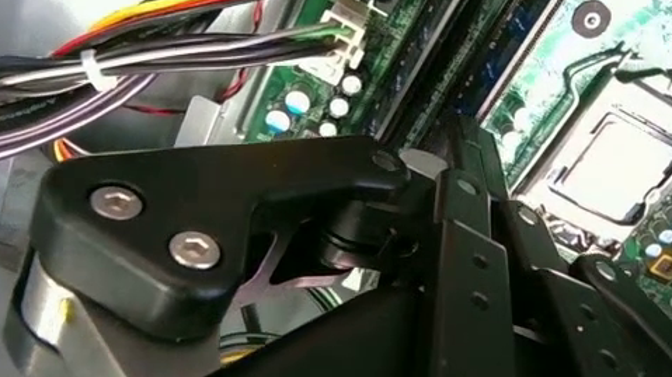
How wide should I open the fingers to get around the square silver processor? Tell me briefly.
Around 5.4 cm, I'd say.
